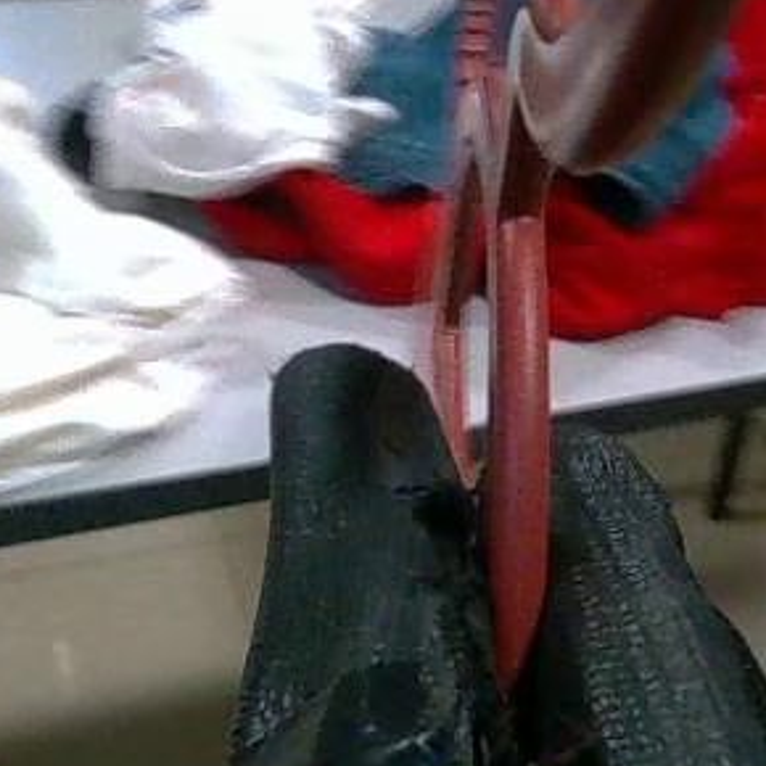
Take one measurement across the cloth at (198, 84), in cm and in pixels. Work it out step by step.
True size ~ 10.4 cm
Endpoints: (104, 84), (347, 84)
Size in the image = 347 - 104 = 243 px
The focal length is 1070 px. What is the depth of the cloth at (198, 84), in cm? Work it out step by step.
Depth = focal length * true size / size in the image = 1070 * 10.4 / 243 = 45.8 cm
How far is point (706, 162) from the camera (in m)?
0.410
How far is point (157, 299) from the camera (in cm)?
36.7
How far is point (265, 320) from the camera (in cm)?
41.1
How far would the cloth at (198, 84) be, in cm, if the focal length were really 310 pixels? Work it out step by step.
Depth = focal length * true size / size in the image = 310 * 10.4 / 243 = 13.3 cm
